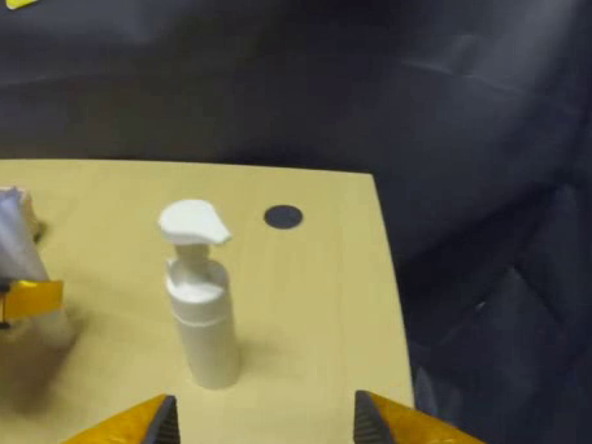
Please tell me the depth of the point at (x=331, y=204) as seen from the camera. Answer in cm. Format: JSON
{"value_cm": 63.8}

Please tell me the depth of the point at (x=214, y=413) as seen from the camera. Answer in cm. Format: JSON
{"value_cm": 33.9}

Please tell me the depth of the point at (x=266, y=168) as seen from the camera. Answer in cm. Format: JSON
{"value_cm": 73.1}

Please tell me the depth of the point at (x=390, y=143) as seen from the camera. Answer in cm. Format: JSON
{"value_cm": 71.7}

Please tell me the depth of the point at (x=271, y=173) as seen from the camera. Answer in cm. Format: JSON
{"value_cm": 71.7}

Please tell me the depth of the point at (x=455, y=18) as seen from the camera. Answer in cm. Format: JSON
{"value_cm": 56.5}

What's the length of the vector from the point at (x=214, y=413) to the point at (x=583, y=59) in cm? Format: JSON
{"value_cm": 80.9}

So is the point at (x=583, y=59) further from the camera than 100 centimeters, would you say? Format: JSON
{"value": false}

